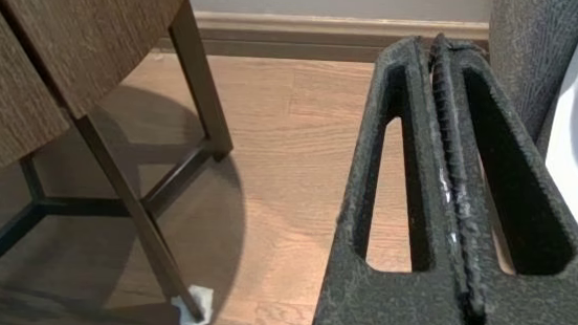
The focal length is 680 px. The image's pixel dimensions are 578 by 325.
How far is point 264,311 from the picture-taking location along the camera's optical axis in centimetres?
78.0

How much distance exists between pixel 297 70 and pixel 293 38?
5.4cm

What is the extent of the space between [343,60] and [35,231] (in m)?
0.46

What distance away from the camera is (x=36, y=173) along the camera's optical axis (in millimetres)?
874

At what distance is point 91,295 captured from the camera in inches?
32.33

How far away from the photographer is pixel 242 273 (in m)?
0.81

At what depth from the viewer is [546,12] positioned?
44.2 centimetres

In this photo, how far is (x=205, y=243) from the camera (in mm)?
837

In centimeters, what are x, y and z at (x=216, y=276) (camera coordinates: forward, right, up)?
(81.2, -8.2, -12.8)

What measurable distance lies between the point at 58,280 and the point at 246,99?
328mm

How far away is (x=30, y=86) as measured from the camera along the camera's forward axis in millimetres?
364

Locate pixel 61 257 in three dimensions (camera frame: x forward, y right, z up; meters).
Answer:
(0.853, -0.270, -0.110)

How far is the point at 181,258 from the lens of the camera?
0.83 m

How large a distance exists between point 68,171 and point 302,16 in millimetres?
366

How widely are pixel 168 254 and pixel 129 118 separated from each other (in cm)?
28.6

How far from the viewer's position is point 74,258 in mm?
850

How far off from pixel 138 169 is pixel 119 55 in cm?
51.2

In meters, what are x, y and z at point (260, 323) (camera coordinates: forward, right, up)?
(0.773, -0.029, -0.174)
